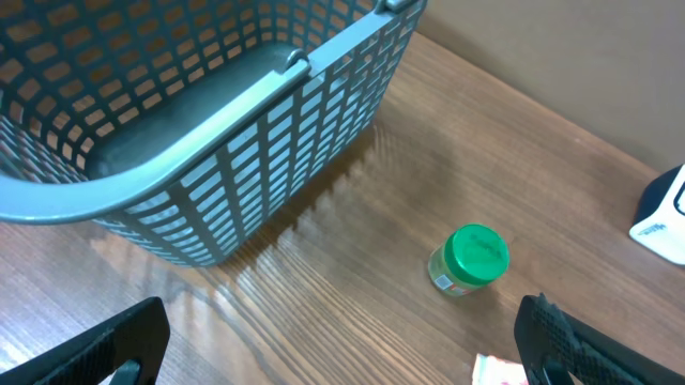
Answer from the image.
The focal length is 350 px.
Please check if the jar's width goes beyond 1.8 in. yes
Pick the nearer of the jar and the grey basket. the jar
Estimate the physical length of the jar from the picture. ~3.8 in
